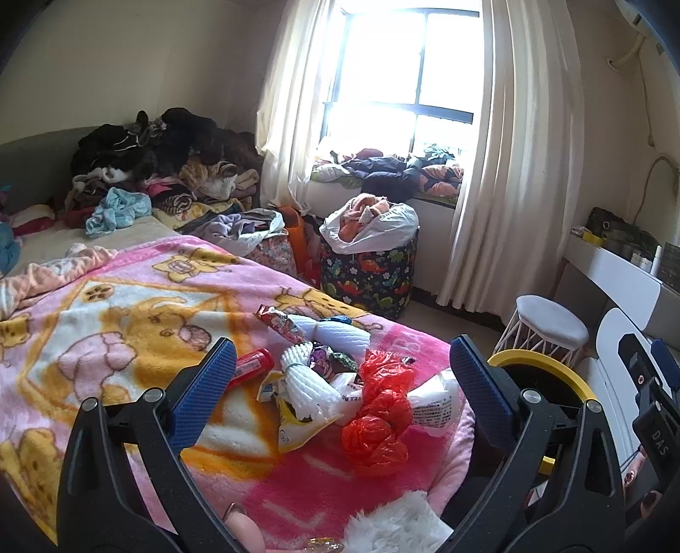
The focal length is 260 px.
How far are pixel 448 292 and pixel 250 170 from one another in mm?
1556

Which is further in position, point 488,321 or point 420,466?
point 488,321

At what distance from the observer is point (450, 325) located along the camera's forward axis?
1.411 metres

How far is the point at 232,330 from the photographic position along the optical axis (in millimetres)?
385

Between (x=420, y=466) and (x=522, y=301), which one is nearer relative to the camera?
(x=420, y=466)

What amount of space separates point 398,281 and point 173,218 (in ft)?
4.449

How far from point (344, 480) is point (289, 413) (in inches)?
3.59

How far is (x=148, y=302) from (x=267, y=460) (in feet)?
1.253

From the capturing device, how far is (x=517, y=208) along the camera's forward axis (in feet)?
3.724

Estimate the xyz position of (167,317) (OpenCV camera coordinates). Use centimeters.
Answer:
(-29.8, 8.1, 37.5)

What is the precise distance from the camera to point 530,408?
2.14 inches

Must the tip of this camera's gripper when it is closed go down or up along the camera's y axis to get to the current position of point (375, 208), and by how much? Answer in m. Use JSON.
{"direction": "up", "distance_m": 0.334}

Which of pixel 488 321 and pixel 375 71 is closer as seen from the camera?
pixel 488 321

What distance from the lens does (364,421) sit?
0.698 feet

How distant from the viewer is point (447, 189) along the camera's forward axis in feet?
4.528

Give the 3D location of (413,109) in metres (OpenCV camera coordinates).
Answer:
(0.655, -1.428, 1.948)

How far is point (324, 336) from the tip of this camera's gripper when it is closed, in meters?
0.237

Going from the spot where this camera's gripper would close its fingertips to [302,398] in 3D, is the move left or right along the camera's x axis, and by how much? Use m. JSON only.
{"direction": "left", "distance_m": 0.036}

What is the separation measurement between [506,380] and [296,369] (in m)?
0.229

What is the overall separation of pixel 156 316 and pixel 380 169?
1531 millimetres

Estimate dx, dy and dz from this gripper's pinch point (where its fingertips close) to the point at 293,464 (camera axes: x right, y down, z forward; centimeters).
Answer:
(-4.4, 15.2, 6.8)

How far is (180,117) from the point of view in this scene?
4.202 ft

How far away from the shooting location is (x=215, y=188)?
1.517m

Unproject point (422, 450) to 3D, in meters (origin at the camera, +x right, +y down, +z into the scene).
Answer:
(0.094, 0.208, 0.238)

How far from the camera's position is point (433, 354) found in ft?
1.354

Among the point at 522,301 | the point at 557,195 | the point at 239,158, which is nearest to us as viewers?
the point at 522,301

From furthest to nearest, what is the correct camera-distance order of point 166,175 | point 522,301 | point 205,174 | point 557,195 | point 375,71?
1. point 375,71
2. point 205,174
3. point 166,175
4. point 557,195
5. point 522,301
